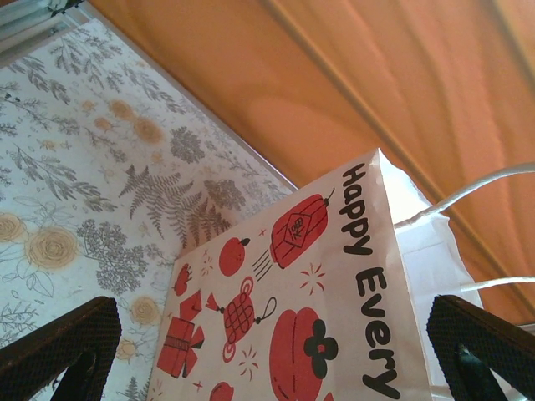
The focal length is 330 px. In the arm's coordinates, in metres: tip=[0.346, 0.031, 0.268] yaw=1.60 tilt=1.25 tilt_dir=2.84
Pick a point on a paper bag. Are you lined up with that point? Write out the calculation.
Paper bag: pixel (290, 308)
Spot straight below the gripper: (36, 392)
Gap right in the image: about 0.091 m
Gap up in the image: about 0.041 m
Image right, in the arm's axes = (cos(yaw), sin(yaw)) = (cos(1.60), sin(1.60)) = (-0.029, 1.000)
Image up, in the arm's axes = (-sin(yaw), cos(yaw)) = (-1.000, -0.029)
Move = gap right * image right + gap up * image up = 0.091 * (-0.029, 1.000) + 0.041 * (-1.000, -0.029) = (-0.044, 0.090) m
Target = tip + move = (0.346, 0.031) + (-0.044, 0.090) = (0.302, 0.121) m
Distance to move = sqrt((-0.044)^2 + 0.090^2) = 0.100 m
Lined up (within 0.02 m)? 0.100 >= 0.02, so no
